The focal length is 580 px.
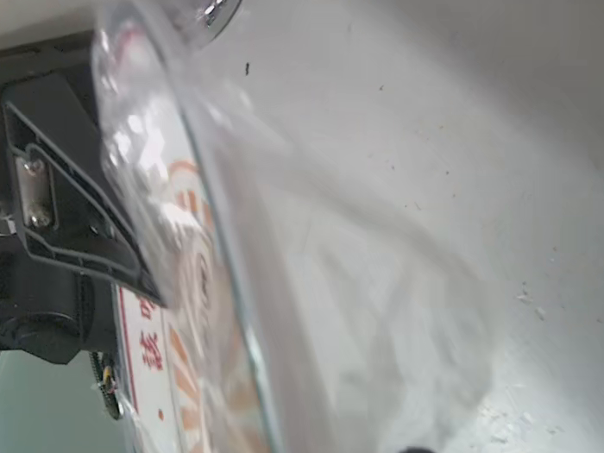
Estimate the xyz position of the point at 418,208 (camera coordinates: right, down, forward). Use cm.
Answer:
(5.3, -1.0, 31.9)

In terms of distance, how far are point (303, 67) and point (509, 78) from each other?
13.4 cm

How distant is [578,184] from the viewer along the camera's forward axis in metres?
0.274

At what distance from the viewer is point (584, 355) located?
0.869 feet

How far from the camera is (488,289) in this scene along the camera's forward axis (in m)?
0.292

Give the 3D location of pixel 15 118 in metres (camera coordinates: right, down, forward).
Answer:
(-0.093, -0.032, 0.173)

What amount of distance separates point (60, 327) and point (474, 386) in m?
0.291

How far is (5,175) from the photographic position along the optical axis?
0.188m

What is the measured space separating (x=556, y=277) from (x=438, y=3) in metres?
0.140

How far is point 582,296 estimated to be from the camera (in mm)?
268

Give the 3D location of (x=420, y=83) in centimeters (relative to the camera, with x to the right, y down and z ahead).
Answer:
(5.8, -7.2, 33.0)

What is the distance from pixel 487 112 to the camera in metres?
0.303

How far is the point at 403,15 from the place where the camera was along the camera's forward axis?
1.124ft

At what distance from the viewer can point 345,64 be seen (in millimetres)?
367

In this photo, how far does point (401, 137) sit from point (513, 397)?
0.123 metres

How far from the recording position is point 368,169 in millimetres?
344
